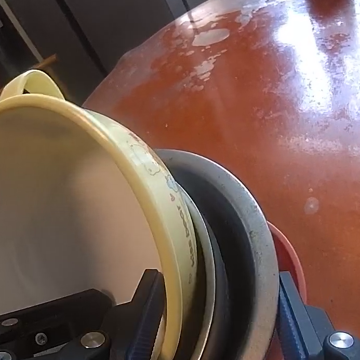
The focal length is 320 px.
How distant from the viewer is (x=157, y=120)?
35.6 cm

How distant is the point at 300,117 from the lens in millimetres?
269

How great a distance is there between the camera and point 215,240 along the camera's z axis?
11.7 centimetres

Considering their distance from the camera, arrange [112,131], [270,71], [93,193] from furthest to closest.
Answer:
[270,71] > [93,193] > [112,131]

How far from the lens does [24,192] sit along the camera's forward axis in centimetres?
13.3

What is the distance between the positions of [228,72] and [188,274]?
1.056ft

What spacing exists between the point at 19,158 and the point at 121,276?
0.225ft

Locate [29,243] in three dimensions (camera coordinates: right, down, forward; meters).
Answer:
(-0.073, 0.029, 0.139)

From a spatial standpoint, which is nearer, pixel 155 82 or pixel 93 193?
pixel 93 193

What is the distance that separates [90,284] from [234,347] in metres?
0.076

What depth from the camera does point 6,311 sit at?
0.418ft

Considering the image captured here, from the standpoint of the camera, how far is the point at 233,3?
540mm

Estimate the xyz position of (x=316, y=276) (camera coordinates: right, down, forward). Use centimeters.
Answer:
(8.2, 5.8, 17.5)

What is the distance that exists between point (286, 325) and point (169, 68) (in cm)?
41.2

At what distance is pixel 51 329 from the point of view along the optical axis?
0.111 meters

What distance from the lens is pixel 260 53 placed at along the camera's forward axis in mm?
370

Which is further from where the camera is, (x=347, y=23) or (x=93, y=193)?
(x=347, y=23)
